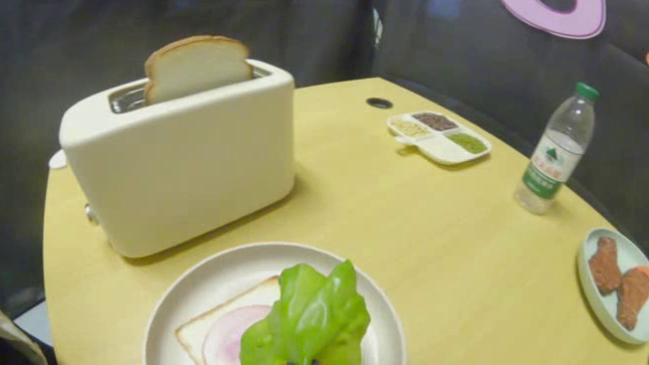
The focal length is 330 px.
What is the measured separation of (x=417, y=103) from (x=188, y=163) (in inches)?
22.41

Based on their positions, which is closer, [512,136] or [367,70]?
[512,136]

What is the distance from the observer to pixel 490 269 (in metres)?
0.333

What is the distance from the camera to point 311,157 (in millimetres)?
472

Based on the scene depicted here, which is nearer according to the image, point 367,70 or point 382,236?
point 382,236

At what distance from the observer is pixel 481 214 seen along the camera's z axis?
40.9 cm

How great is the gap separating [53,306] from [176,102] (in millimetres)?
275

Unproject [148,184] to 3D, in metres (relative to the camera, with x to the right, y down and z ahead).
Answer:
(-0.149, -0.004, 0.251)

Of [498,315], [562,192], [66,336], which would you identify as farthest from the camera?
[562,192]

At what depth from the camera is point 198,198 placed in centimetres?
29.5

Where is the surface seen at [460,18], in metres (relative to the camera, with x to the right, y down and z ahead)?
(0.318, -0.469, 0.636)

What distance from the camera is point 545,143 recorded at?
36.6 cm

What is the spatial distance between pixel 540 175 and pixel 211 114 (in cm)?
41.1

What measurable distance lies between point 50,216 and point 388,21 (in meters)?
0.901

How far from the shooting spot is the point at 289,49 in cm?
80.8

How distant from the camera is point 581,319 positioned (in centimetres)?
27.1

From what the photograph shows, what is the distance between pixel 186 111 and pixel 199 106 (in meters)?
0.012

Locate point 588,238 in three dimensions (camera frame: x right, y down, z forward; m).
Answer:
(0.384, 0.065, 0.351)

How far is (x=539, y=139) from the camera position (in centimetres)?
62.2

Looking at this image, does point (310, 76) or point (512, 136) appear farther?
point (310, 76)

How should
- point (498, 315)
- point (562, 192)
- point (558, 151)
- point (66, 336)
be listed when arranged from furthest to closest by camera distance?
point (562, 192) > point (558, 151) > point (498, 315) > point (66, 336)

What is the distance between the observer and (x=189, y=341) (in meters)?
0.204
